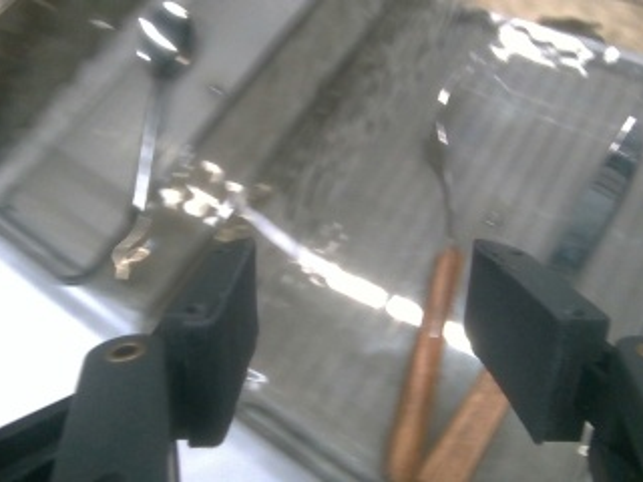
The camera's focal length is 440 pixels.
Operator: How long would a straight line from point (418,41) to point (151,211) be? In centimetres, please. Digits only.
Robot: 17.7
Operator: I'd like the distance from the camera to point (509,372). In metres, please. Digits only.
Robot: 0.081
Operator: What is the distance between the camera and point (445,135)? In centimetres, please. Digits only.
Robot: 23.7
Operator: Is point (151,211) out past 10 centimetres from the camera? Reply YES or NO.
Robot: YES.
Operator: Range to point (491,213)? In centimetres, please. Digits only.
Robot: 21.7
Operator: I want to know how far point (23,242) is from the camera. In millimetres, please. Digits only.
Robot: 251
